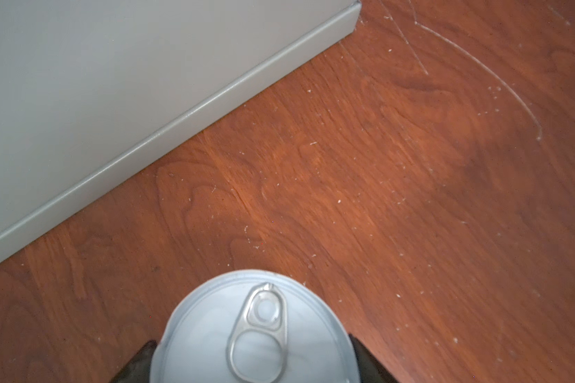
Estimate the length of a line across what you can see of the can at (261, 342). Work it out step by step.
Physical size ≈ 7.0 cm
Opposite edges: (160, 342), (350, 342)
Size in pixels = 350 - 160 = 190 px
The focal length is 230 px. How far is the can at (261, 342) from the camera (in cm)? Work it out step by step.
Depth = focal length · physical size / size in pixels = 230 · 7.0 / 190 = 8.5 cm
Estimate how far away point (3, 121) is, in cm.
9.9
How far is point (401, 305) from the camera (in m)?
0.140
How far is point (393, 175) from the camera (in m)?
0.157
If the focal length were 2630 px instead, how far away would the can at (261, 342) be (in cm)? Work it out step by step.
Depth = focal length · physical size / size in pixels = 2630 · 7.0 / 190 = 96.9 cm
